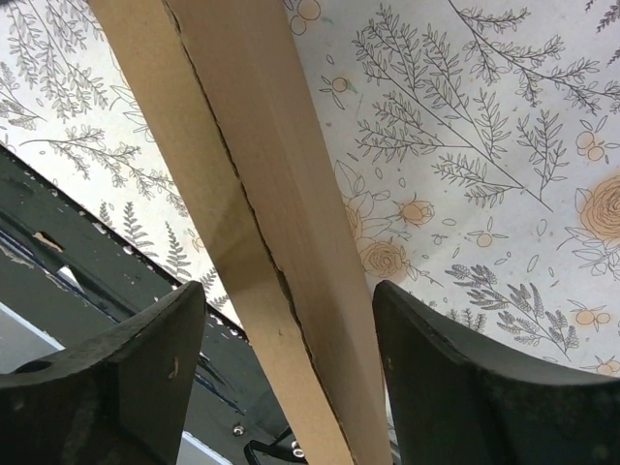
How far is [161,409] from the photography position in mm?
98

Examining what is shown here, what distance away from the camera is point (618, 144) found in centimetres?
24.0

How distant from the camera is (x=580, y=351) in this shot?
294mm

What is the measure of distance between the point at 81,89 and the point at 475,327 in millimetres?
305

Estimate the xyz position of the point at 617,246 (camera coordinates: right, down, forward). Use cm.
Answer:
(18.8, 0.9, 26.2)

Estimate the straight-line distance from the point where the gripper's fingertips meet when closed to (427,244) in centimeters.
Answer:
15.1

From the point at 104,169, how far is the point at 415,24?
213 millimetres

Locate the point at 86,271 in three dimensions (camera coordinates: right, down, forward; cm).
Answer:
(-17.1, 3.0, 31.1)

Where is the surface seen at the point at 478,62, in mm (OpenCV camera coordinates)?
(91, -92, 231)

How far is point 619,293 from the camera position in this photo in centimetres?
27.4

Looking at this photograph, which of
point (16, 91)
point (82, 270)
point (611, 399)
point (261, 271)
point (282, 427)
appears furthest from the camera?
point (282, 427)

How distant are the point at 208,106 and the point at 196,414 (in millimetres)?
315

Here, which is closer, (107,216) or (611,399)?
(611,399)

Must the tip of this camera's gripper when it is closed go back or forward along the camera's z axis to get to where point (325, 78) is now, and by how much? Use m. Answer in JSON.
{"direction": "forward", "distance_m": 0.092}

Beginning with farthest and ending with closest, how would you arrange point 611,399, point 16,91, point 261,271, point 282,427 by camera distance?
1. point 282,427
2. point 16,91
3. point 261,271
4. point 611,399

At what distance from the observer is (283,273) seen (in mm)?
132

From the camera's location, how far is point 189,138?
0.393 ft

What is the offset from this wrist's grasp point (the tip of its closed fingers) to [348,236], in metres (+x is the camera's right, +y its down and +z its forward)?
(0.030, -0.017, 0.102)

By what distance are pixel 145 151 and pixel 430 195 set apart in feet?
0.60

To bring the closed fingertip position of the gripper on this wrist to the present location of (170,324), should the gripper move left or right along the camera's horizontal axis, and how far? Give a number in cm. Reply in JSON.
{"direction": "left", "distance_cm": 2.8}

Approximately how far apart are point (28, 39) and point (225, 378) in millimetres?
274

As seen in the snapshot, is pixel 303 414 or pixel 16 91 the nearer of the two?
pixel 303 414

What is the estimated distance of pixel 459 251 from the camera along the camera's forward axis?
0.27 m

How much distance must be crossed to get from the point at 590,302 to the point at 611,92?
132mm

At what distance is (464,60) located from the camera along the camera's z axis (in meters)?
0.23

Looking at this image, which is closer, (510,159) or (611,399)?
(611,399)

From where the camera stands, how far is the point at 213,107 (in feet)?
0.37
